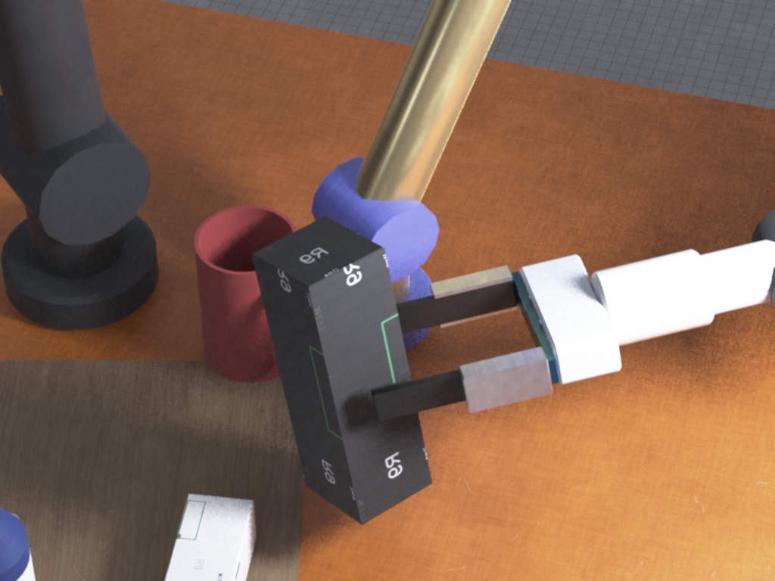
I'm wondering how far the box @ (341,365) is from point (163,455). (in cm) 24 cm.
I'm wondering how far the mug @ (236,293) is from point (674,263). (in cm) 34 cm.
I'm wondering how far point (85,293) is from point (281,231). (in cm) 17 cm.
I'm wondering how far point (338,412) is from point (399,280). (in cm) 24 cm.
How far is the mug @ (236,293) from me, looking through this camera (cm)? 181 cm.
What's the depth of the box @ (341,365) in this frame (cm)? 164 cm.
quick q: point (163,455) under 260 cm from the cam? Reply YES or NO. YES.
